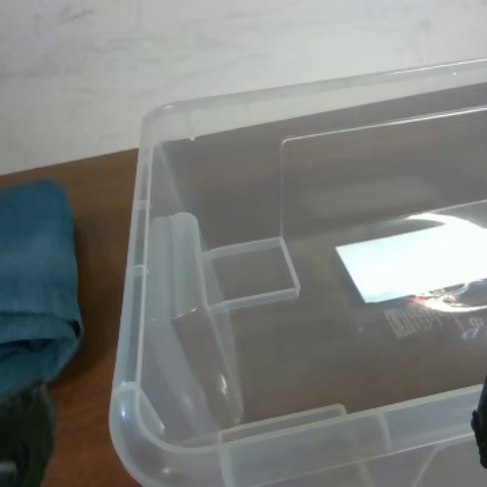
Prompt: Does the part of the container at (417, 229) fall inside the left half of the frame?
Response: no

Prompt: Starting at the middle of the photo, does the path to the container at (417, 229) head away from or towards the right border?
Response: towards

